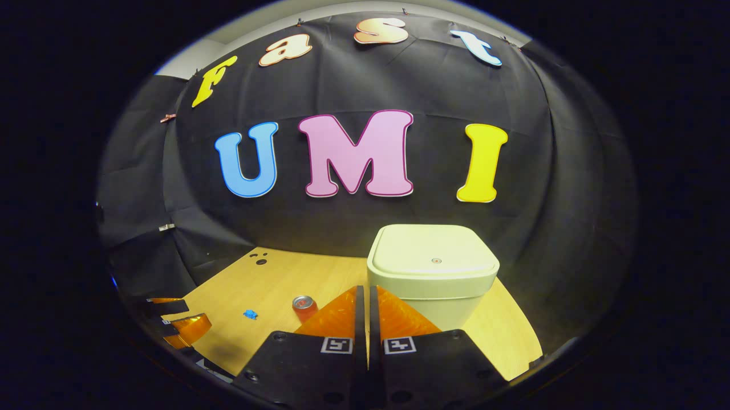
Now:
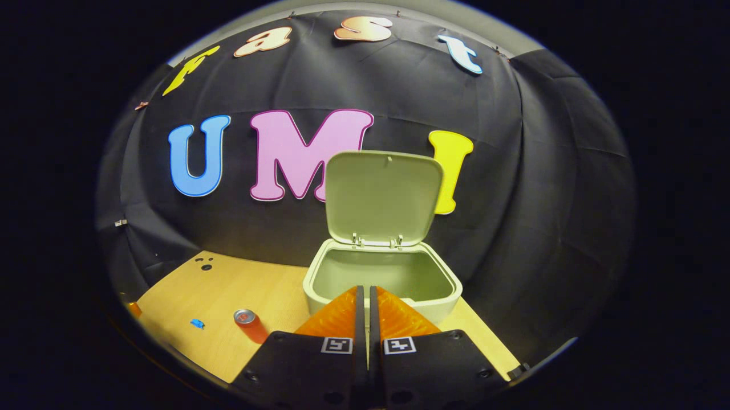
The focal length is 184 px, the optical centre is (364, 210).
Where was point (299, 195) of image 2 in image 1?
[351, 190]
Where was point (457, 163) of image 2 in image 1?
[494, 153]
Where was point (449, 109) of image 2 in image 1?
[479, 101]
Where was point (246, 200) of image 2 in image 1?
[302, 197]
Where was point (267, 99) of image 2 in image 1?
[309, 105]
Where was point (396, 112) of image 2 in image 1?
[432, 109]
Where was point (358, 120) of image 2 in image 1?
[399, 119]
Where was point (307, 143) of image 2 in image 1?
[355, 143]
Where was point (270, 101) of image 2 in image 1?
[312, 106]
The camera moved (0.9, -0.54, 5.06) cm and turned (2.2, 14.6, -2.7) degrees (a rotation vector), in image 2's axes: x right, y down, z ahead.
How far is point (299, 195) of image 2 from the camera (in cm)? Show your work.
Same point in image 1: (351, 190)
Lens distortion: small
With the camera's turn undone = (351, 190) rotated by (-2.2, -14.6, 2.7) degrees = (303, 195)
Shift in x = 303 - 299 = 4 px, too small to triangulate
Depth by eye: about 50.5 cm
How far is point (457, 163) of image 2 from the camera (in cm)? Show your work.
Same point in image 1: (494, 153)
Lens distortion: too large to triangulate
Depth by eye: about 50.5 cm
